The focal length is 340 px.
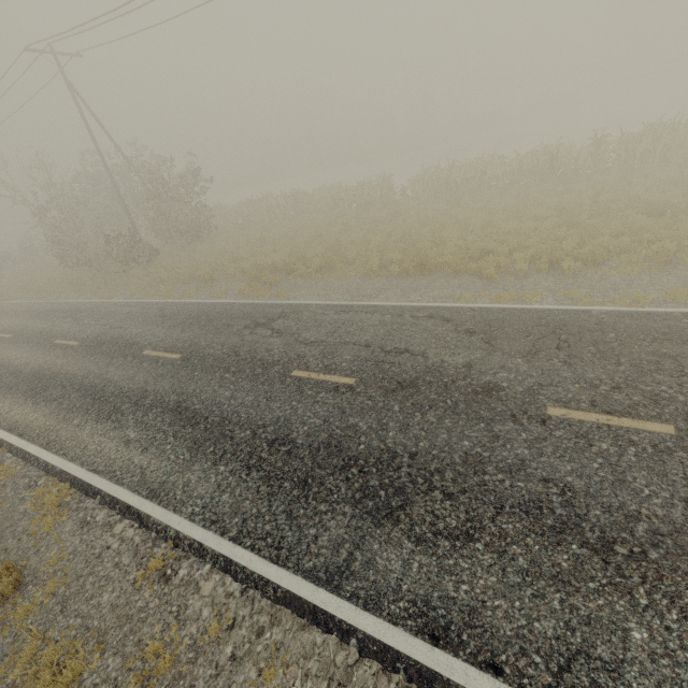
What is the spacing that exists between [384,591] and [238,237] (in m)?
22.3

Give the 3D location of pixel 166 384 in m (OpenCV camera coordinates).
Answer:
(-4.59, 1.04, 8.87)

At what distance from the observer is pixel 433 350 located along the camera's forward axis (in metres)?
7.48

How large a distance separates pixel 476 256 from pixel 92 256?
24.4m

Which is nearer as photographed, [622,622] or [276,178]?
[622,622]

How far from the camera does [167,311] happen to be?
45.2 feet

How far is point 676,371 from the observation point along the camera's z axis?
219 inches

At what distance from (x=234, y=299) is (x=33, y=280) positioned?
24.0 m

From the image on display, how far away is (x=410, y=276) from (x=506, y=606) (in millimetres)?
9624

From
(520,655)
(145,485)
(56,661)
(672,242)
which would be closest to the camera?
(520,655)

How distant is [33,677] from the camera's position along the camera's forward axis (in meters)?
4.20

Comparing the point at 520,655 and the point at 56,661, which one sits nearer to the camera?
the point at 520,655

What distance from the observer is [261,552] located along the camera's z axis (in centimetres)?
472

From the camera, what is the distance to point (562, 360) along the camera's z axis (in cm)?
634

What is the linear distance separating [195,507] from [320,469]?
2.13 m

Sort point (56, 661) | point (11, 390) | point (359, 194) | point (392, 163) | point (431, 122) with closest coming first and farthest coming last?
point (56, 661) → point (11, 390) → point (359, 194) → point (392, 163) → point (431, 122)

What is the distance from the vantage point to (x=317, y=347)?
28.5 feet

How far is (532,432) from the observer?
519cm

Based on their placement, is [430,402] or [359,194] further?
[359,194]

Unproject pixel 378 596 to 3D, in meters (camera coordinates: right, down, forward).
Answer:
(0.40, 2.91, 3.96)

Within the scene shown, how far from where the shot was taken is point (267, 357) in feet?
29.0

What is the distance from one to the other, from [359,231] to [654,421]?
48.6 feet
